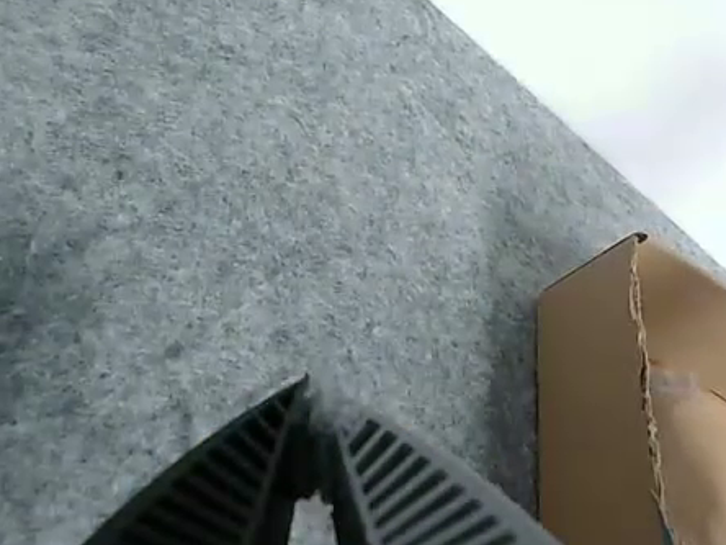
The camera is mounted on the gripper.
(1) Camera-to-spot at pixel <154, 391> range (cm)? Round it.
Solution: About 19 centimetres.
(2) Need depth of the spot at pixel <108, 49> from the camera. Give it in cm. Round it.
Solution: About 23 centimetres.
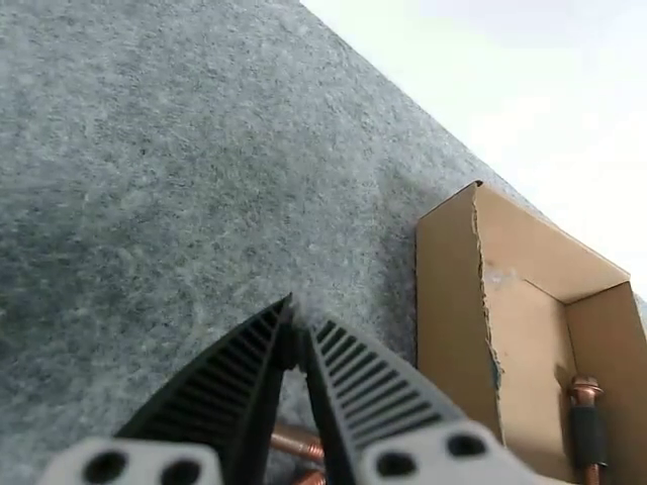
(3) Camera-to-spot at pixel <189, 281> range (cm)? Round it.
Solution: About 19 centimetres.
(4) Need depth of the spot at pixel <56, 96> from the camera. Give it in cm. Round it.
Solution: About 19 centimetres.
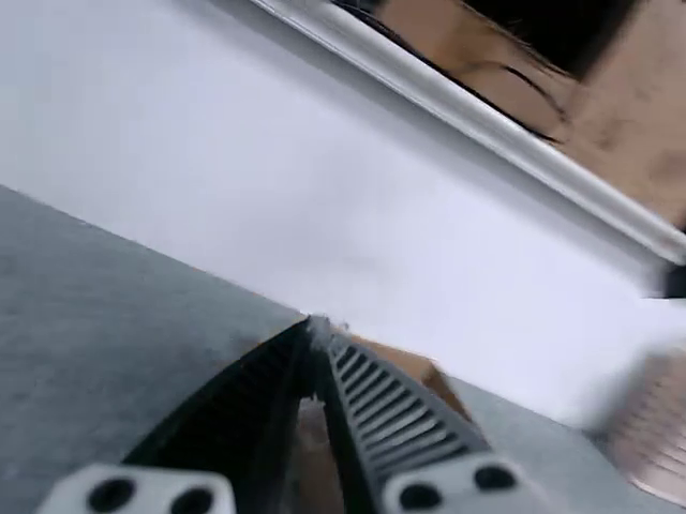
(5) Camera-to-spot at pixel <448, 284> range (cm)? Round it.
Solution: About 53 centimetres.
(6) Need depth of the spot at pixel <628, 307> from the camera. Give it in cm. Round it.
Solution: About 56 centimetres.
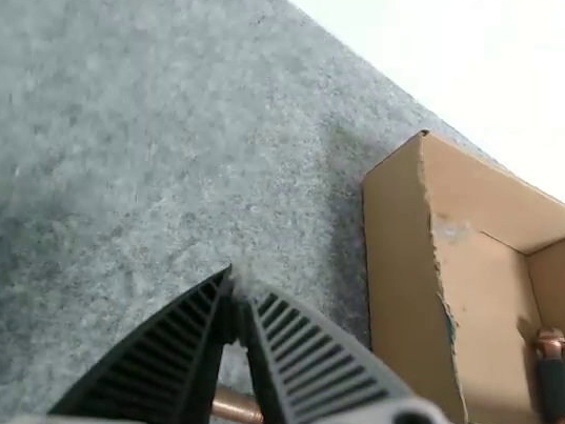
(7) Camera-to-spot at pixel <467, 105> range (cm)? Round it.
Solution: About 38 centimetres.
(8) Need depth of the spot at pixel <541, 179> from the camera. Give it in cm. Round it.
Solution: About 41 centimetres.
